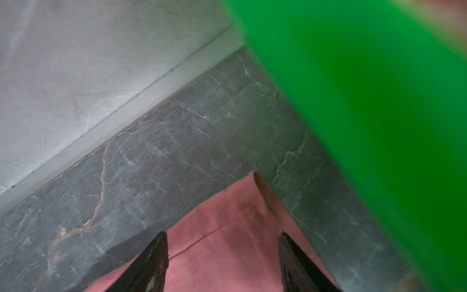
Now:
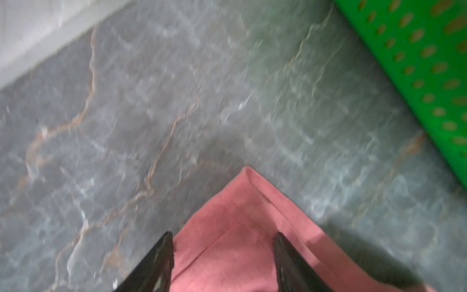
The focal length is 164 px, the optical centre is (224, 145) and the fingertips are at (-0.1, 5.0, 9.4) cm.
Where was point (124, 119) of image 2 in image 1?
[124, 226]
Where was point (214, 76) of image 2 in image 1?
[198, 194]
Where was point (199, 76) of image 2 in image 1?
[185, 194]
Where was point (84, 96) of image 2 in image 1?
[94, 204]
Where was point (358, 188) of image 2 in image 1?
out of view
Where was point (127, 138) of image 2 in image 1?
[124, 245]
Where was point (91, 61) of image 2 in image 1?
[101, 174]
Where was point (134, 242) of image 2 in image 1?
out of view
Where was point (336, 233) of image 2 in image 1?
out of view
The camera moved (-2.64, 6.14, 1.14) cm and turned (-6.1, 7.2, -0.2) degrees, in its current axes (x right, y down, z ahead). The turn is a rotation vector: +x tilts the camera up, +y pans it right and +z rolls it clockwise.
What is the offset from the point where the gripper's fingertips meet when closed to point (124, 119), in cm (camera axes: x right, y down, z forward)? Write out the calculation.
Match in image 1: (124, 226)
Lens distortion: small
Without the rotation = (124, 226) rotated by (6.1, -7.2, 0.2) degrees = (99, 211)
Disparity in y = 211 - 119 = 92 px
Pixels from centre = 211 - 145 = 66 px
Depth = (focal length × move down - pixels from centre × move ahead) / disparity = (164 × 6.14 - 66 × 1.14) / 92 = (1006.96 - 75.24) / 92 = 931.72 / 92 = 10.1 cm
Right of the camera = (x - centre x) × depth / focal length = (124 - 224) × 10.1 / 164 = -6.2 cm
Down from the camera = (y - centre y) × depth / focal length = (119 - 145) × 10.1 / 164 = -1.6 cm
Offset = (right, down, depth) - fingertips = (-6.2, -1.6, 10.1) - (-0.1, 5.0, 9.4) = (-6.1, -6.6, 0.7) cm
Between the fingers? no
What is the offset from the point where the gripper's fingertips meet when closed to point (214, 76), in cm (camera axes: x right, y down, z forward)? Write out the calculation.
Match in image 1: (198, 194)
Lens distortion: small
Without the rotation = (198, 194) rotated by (6.1, -7.2, 0.2) degrees = (177, 176)
Disparity in y = 176 - 76 = 100 px
Pixels from centre = 176 - 145 = 31 px
Depth = (focal length × move down - pixels from centre × move ahead) / disparity = (164 × 6.14 - 31 × 1.14) / 100 = (1006.96 - 35.34) / 100 = 971.62 / 100 = 9.7 cm
Right of the camera ≈ -0.6 cm
Down from the camera ≈ -3.9 cm
Offset = (right, down, depth) - fingertips = (-0.6, -3.9, 9.7) - (-0.1, 5.0, 9.4) = (-0.5, -8.9, 0.3) cm
Between the fingers? no
